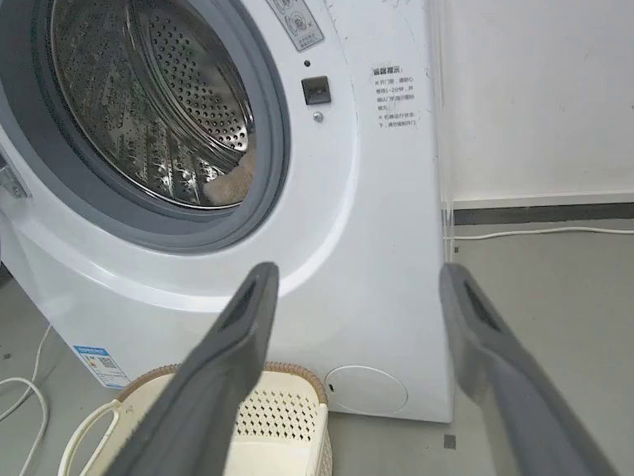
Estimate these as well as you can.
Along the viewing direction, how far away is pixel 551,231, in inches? Approximately 33.8 in.
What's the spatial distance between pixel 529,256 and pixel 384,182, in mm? It's about 604 mm.
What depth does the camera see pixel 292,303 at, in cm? 47.5 cm, roughly.
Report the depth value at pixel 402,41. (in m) Somewhere near 0.290 m.
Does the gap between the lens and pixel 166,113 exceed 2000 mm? No.
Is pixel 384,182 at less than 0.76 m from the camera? Yes.
